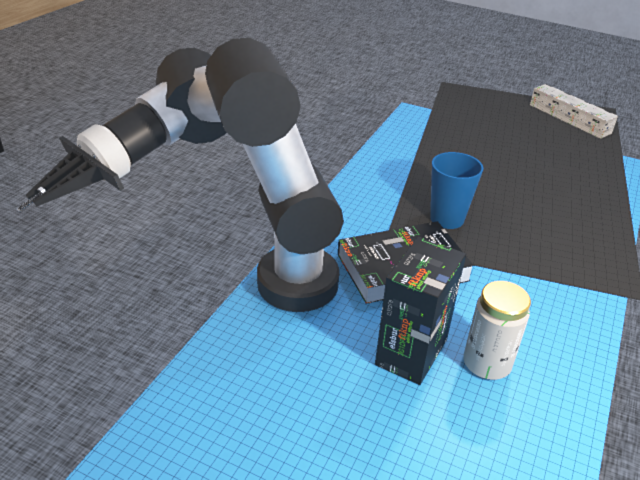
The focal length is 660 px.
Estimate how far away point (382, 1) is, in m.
3.92
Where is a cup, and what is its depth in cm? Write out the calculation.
Location: (451, 189)
Edges: (454, 228), (458, 153)
Apparent span = sqrt((458 - 454)**2 + (228 - 153)**2) = 75 px
Physical span ~ 12.6 cm
Depth = focal length * physical span / apparent span = 660 * 12.6 / 75 = 110.9 cm
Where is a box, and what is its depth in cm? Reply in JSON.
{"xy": [418, 309], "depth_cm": 76.2}
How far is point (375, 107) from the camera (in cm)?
279.9
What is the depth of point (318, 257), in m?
0.91
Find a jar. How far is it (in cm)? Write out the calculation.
Location: (497, 329)
Edges: (482, 377), (510, 282)
Apparent span = sqrt((510 - 482)**2 + (377 - 282)**2) = 99 px
Physical span ~ 12.9 cm
Depth = focal length * physical span / apparent span = 660 * 12.9 / 99 = 86.0 cm
